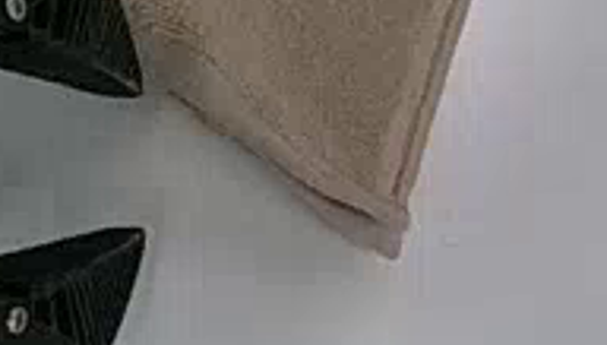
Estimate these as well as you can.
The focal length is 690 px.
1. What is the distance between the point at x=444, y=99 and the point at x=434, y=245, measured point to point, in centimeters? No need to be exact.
About 7 centimeters.
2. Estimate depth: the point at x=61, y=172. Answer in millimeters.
It's about 233 millimeters away.
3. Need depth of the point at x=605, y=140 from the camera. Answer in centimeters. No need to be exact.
I'd estimate 38 centimeters.
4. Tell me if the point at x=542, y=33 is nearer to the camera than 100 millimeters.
no
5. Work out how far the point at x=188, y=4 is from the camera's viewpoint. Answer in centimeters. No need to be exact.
Looks like 25 centimeters.
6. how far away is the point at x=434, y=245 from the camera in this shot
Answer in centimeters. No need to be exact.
The camera is 30 centimeters from the point at x=434, y=245.
